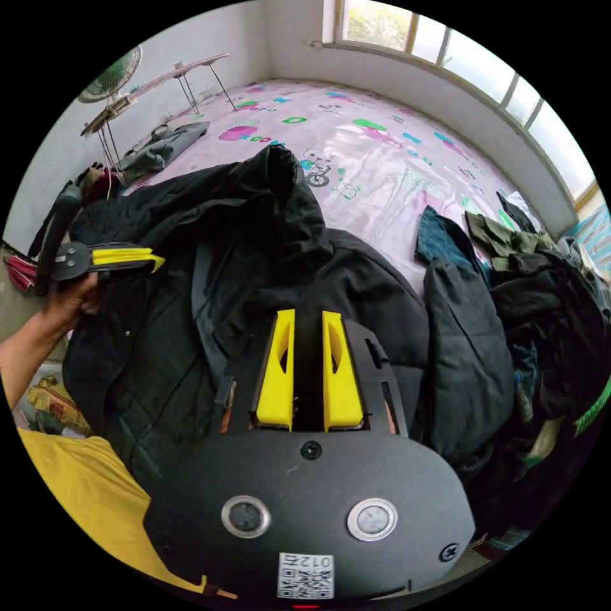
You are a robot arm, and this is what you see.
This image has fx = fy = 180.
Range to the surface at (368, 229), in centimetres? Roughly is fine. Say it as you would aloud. Thirty-four centimetres.
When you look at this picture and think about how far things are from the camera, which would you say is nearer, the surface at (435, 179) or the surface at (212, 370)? The surface at (212, 370).
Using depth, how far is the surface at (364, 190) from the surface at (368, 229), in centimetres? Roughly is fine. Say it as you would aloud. Thirteen centimetres.
